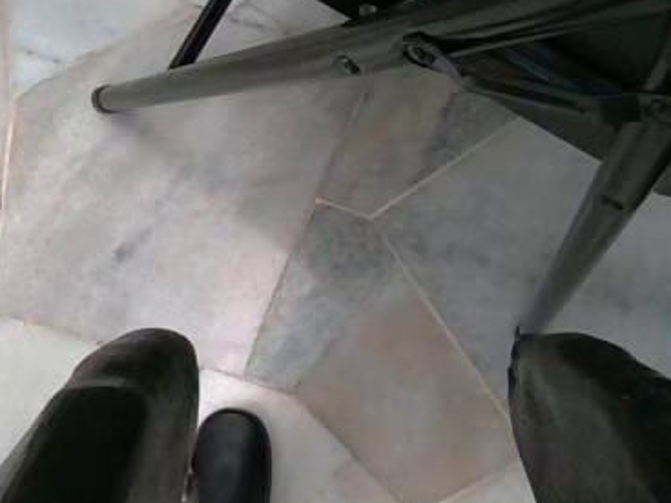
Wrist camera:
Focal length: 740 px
### How far does the camera sit from point (x=115, y=259) (meters)? Round it.
0.66 meters

### If I'm looking through this camera, how far away is point (x=626, y=290) (meters)? Round it.
0.67 meters

### At what distance from the camera does point (x=188, y=11) appear (meters)? Round it.
0.69 meters

### Between point (x=97, y=389) and point (x=371, y=137), what's the distance (meters)? Round it.
0.62 meters

### If I'm looking through this camera, how far away is point (x=566, y=359) (meters)? Round it.
0.09 meters

### In this image, is point (x=137, y=270) over 1.4 meters away from the camera? Reply YES or NO.
NO

### Of point (x=371, y=137) and point (x=97, y=389), which lies nearer to the camera?
point (x=97, y=389)

